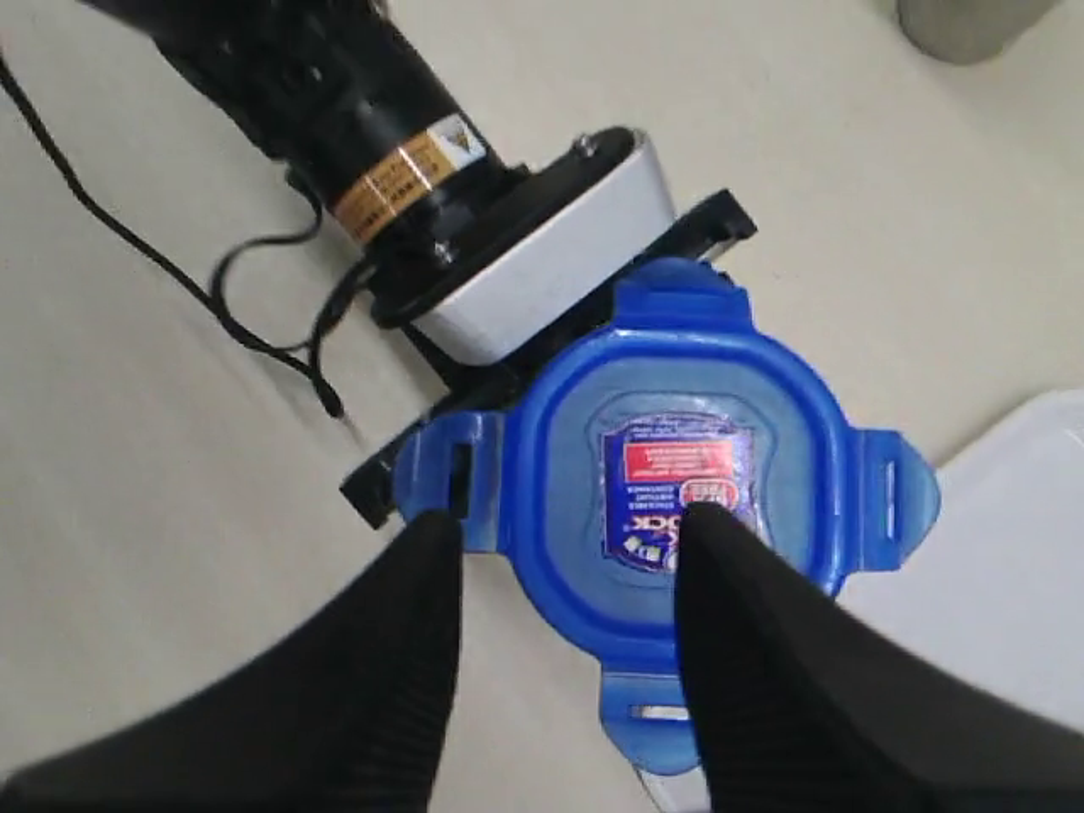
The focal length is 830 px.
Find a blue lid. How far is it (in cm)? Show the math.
Pixel: (674, 407)
Endpoints: (542, 612), (807, 365)
Size in the image = √((807 - 542)² + (612 - 365)²) = 362 px
Real size ≈ 8.9 cm
Depth = focal length × real size / size in the image = 830 × 8.9 / 362 = 20.4 cm
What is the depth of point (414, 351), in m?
0.388
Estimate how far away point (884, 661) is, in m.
0.075
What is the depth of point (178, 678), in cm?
35.5
